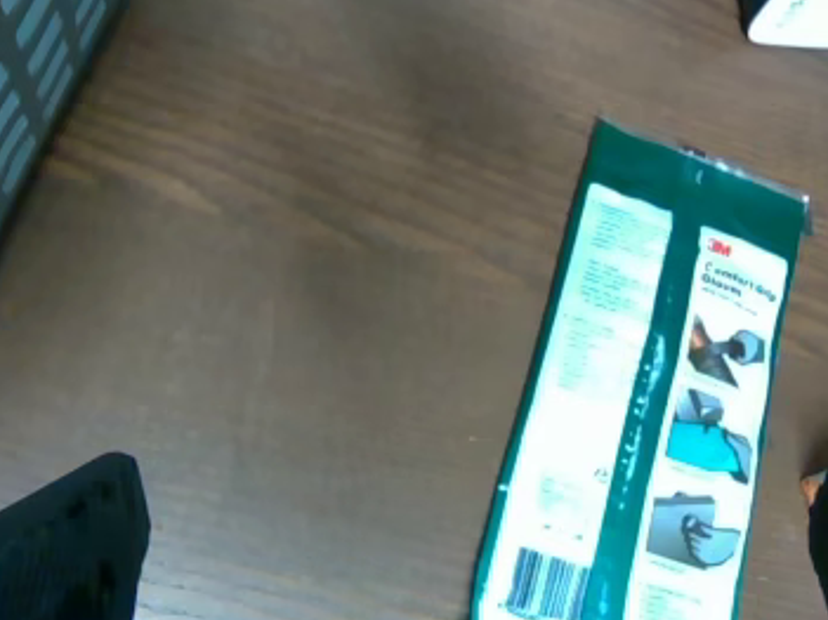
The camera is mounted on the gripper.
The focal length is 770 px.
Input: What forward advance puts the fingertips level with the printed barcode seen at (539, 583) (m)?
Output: 0.181 m or so.
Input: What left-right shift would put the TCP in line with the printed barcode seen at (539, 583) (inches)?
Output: Should be 1.2 in to the right.
